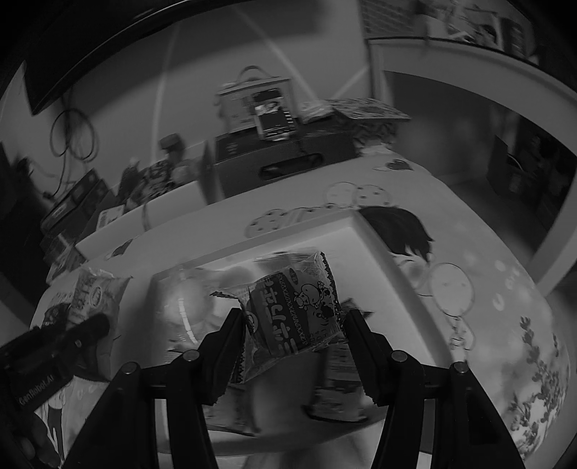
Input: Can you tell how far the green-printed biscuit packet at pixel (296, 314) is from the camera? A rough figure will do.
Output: 11 centimeters
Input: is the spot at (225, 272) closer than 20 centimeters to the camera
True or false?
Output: false
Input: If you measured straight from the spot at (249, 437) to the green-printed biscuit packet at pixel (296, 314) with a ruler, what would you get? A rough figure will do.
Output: 14 centimeters
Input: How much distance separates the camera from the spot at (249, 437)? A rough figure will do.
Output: 15 centimeters
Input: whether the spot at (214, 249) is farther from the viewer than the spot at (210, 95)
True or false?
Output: false
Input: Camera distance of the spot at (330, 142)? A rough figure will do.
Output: 46 centimeters
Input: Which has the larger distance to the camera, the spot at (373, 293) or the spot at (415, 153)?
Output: the spot at (415, 153)
